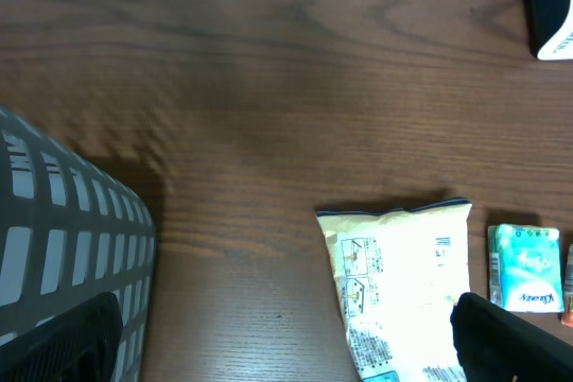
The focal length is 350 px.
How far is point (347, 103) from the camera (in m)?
0.34
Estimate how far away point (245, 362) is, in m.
0.31
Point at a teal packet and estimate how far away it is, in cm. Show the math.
Position in the image: (525, 277)
Edge pixels: (524, 227), (526, 311)
Span in the image = √((526 - 524)² + (311 - 227)²) = 84 px
True span ≈ 7.2 cm
Depth = focal length · true span / span in the image = 350 · 7.2 / 84 = 30.0 cm
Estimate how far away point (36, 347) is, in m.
0.07
